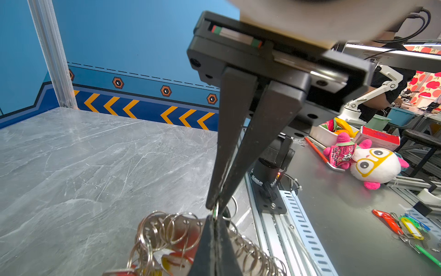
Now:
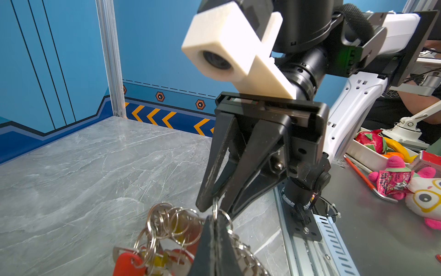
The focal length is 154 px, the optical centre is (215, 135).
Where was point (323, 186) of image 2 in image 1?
[288, 163]
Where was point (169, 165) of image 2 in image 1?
[132, 158]
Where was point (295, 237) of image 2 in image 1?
[263, 213]
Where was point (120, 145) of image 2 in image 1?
[69, 139]
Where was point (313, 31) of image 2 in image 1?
moved
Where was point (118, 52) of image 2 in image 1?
[56, 28]
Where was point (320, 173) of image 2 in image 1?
[284, 151]
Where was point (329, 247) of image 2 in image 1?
[292, 218]
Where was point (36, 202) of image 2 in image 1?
out of view
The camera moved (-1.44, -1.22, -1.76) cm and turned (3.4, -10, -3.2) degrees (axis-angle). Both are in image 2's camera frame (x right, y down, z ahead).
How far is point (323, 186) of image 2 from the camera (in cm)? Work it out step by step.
Same point in image 1: (288, 163)
Lens distortion: small
With the camera's turn undone = (288, 163) rotated by (-3.4, 10, 3.2) degrees = (323, 182)
Shift in y = 182 - 186 = -4 px, too small to triangulate
Depth by eye ≈ 33.7 cm
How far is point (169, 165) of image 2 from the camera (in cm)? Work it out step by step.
Same point in image 1: (132, 158)
Lens distortion: small
With the camera's turn undone = (132, 158) rotated by (-3.4, 10, 3.2) degrees = (162, 162)
Shift in x = 162 - 169 = -7 px, too small to triangulate
Depth by eye ≈ 47.7 cm
